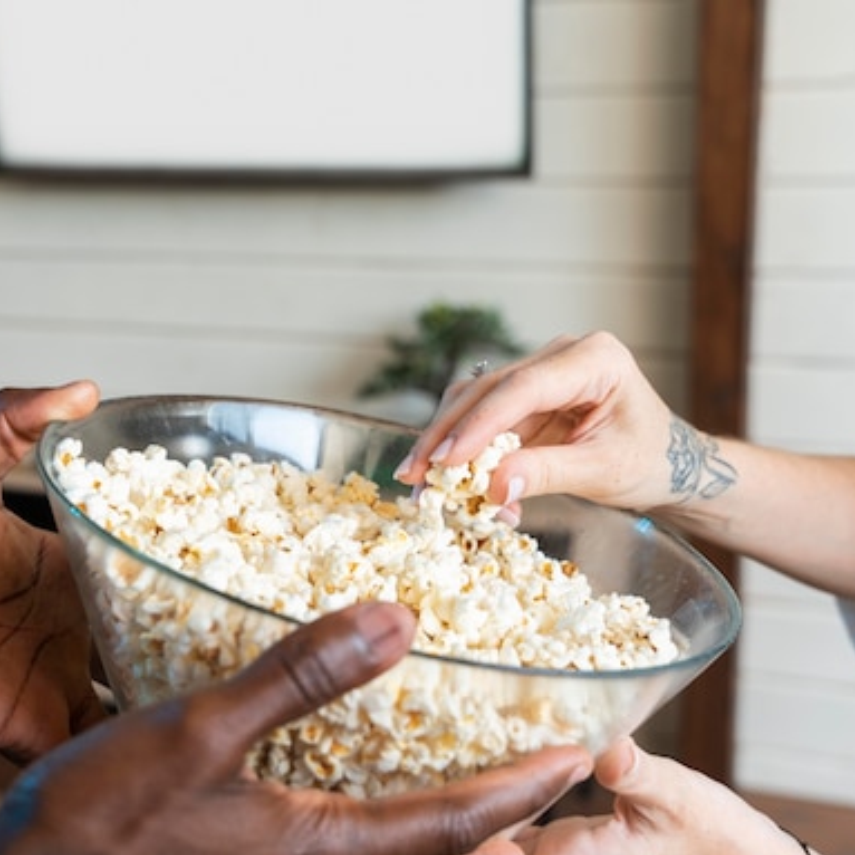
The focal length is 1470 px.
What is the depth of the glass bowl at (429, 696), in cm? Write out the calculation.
Opposite edges: (39, 444), (678, 692)
Physical size ≈ 35.1 cm
Size in the image = √((678 - 39)² + (692 - 444)²) = 685 px
Depth = focal length · physical size / size in the image = 1470 · 35.1 / 685 = 75.3 cm
